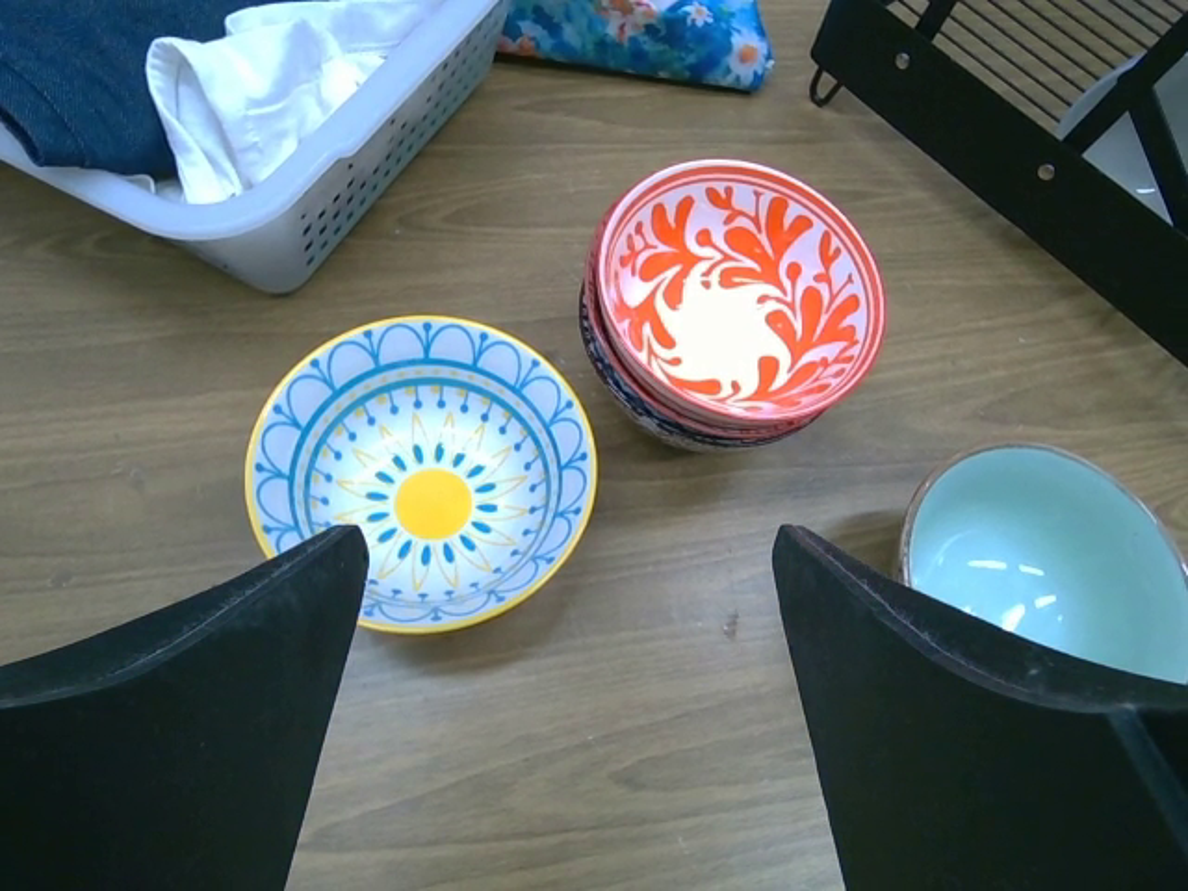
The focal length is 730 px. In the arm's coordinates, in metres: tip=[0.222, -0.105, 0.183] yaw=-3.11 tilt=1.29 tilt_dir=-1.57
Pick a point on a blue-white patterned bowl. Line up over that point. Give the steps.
Blue-white patterned bowl: pixel (427, 431)
Going straight down, the gripper lands at: (538, 660)
Error right in the image ≈ -0.050 m
Error up in the image ≈ 0.089 m
Image right, in the arm's axes = (cos(yaw), sin(yaw)) = (cos(-3.11), sin(-3.11)) = (-1.000, -0.032)
Image up, in the arm's axes = (-sin(yaw), cos(yaw)) = (0.032, -1.000)
Move = error right * image right + error up * image up = -0.050 * (-1.000, -0.032) + 0.089 * (0.032, -1.000) = (0.053, -0.087) m
New position = tip + move = (0.222, -0.105) + (0.053, -0.087) = (0.275, -0.192) m
Length of the move = sqrt(0.053^2 + (-0.087)^2) = 0.102 m
Already lined up (within 0.02 m)? 0.102 >= 0.02, so no
